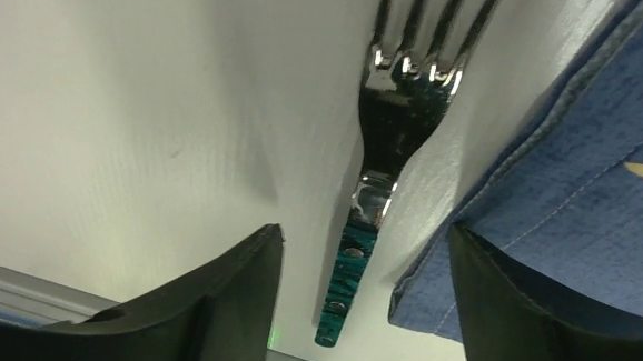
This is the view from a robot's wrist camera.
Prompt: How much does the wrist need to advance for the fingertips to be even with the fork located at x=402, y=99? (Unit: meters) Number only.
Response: 0.006

